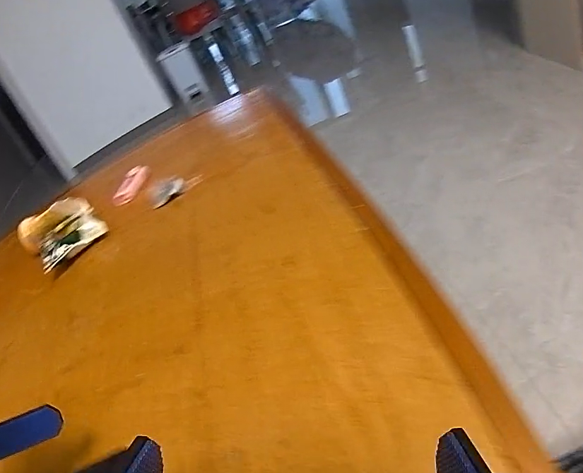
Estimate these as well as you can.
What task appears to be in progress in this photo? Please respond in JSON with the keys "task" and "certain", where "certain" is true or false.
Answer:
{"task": "possibly picking up or clearing small items from a wooden surface", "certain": false}
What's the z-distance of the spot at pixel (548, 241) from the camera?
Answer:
32.2 inches
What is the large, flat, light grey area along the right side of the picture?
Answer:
It is the floor, which has a shiny surface.
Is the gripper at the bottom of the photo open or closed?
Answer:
The gripper is open, with its fingers spread apart.
